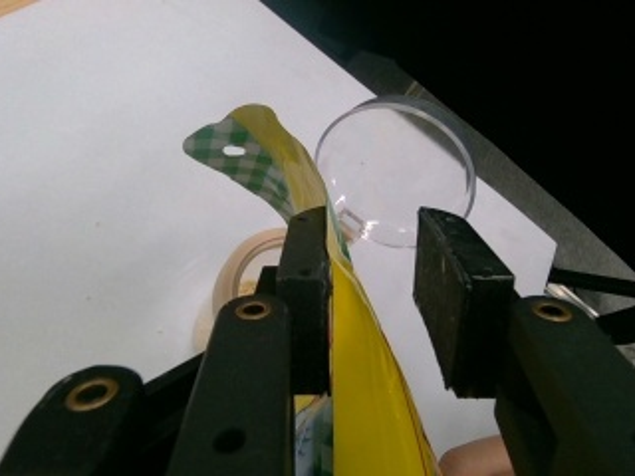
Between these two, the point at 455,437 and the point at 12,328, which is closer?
the point at 12,328

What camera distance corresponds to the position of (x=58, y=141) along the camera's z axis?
305mm

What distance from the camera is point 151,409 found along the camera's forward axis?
6.7 centimetres

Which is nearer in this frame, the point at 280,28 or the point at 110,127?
the point at 110,127

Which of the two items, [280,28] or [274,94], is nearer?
[274,94]

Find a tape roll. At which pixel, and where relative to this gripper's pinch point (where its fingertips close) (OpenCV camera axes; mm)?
(237, 268), offset (-53, 13, 105)

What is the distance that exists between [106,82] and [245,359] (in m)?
0.345

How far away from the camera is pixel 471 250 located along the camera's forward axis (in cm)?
8.6

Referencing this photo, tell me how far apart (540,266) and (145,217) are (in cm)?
37.5

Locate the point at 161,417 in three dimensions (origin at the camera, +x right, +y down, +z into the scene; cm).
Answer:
(-2.4, 2.8, 6.8)

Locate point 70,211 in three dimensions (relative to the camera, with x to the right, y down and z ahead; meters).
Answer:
(-0.163, -0.018, 0.289)

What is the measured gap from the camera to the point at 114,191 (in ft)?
1.001

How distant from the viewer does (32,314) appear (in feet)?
0.842

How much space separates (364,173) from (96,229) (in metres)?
0.189

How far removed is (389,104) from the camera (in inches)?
7.25

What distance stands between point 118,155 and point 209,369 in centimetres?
29.8

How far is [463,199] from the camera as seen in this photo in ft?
0.650

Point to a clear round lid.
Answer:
(397,169)

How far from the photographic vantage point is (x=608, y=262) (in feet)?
4.972
